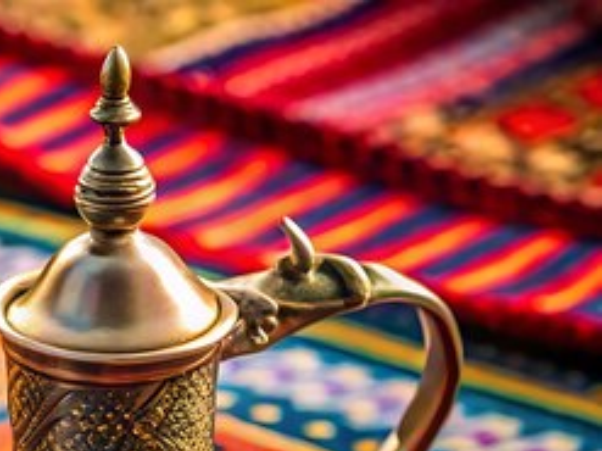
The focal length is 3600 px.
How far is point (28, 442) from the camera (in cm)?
109.9
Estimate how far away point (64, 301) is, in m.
1.078
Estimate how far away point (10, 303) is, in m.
1.106
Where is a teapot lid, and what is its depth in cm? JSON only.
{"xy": [110, 262], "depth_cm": 107.4}
